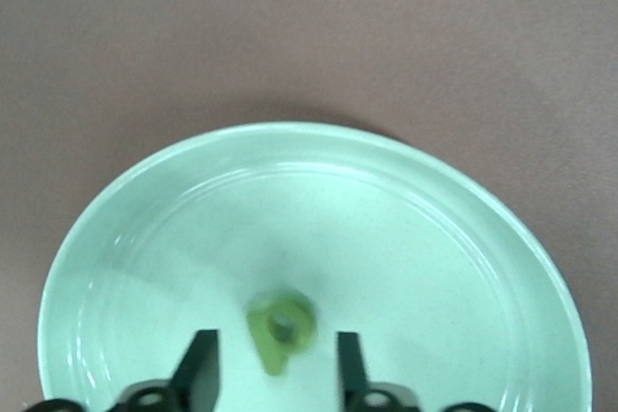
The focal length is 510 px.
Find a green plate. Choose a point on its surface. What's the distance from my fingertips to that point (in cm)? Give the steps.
Where the fingertips would meet: pixel (275, 377), depth: about 16.4 cm
Green plate: pixel (405, 256), depth: about 17.6 cm
Forward = object depth - fingertip depth = 17.6 - 16.4 = 1.2 cm
Right of the fingertips: about 4.5 cm
Down from the fingertips: about -3.8 cm
Distance = sqrt(forward^2 + right^2 + down^2) = sqrt(1.2^2 + 4.5^2 + (-3.8)^2) = 6.0 cm
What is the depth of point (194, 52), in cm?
17.8
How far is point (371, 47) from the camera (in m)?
0.169
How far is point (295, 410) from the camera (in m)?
0.203
